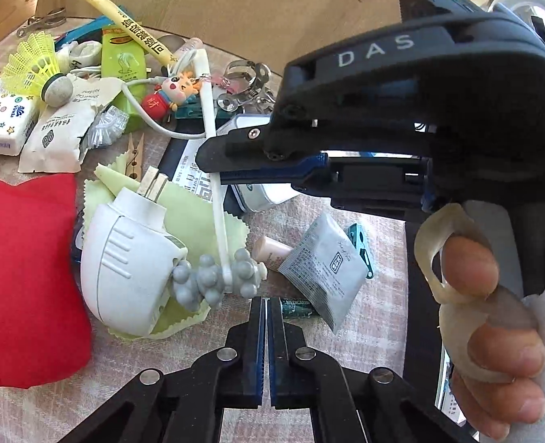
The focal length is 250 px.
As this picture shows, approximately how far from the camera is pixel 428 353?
7.87 inches

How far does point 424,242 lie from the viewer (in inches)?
2.79

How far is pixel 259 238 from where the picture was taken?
7.03 inches

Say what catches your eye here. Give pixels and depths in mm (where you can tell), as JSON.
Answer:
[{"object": "dark green tube", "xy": [297, 308], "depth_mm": 168}, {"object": "checked tablecloth", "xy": [352, 353], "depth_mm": 193}, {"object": "red pouch", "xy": [12, 272]}, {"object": "pale green cloth", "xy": [190, 206], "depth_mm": 158}, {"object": "grey sachet", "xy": [326, 270], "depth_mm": 179}, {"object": "white roller massager", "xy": [216, 276], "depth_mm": 111}]

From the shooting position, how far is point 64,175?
4.51 inches

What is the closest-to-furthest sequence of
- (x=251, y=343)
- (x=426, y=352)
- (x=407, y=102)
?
(x=407, y=102)
(x=251, y=343)
(x=426, y=352)

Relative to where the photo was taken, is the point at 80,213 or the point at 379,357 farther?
the point at 379,357

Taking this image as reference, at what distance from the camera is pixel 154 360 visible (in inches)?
4.89

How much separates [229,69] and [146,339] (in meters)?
0.26

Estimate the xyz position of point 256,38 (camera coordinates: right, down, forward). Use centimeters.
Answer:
(-1.8, -23.0, 24.9)

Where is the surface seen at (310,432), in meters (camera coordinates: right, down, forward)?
(0.033, 0.171, 0.147)

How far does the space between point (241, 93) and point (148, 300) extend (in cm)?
18.5

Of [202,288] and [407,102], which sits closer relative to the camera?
[407,102]

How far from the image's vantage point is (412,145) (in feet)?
0.22

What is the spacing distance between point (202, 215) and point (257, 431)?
0.16m

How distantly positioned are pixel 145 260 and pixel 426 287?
27.8 cm

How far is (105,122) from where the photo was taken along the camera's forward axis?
131 mm

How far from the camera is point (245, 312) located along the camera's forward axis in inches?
6.53
